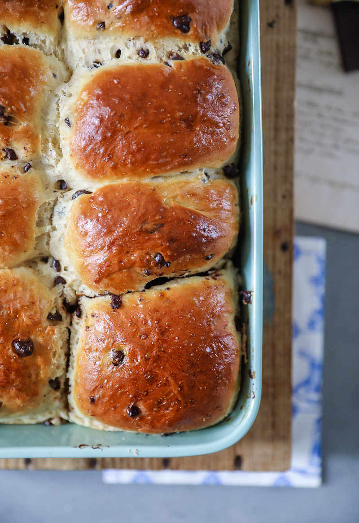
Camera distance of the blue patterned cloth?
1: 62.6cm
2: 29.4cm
2

